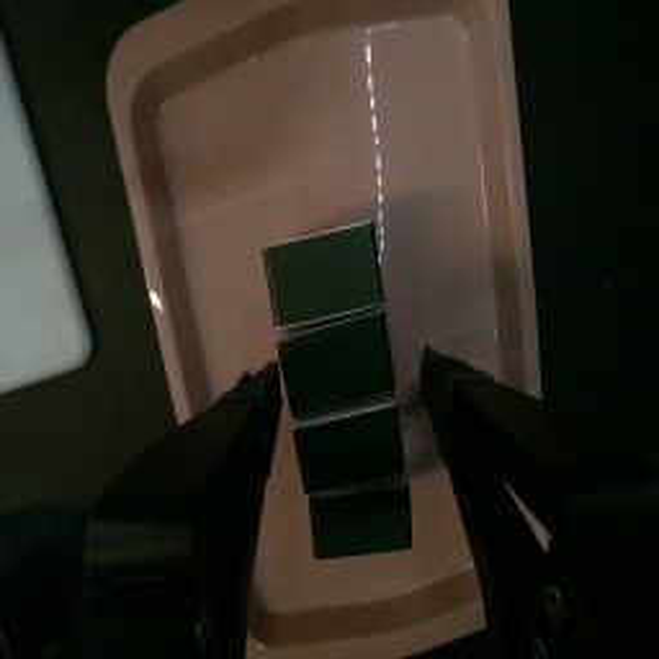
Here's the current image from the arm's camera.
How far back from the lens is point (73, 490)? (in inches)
7.5 in.
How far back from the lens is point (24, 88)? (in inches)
6.5 in.
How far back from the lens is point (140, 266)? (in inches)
6.9 in.
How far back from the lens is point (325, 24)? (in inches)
6.3 in.
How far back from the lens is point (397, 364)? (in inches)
7.2 in.
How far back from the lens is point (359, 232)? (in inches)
4.7 in.
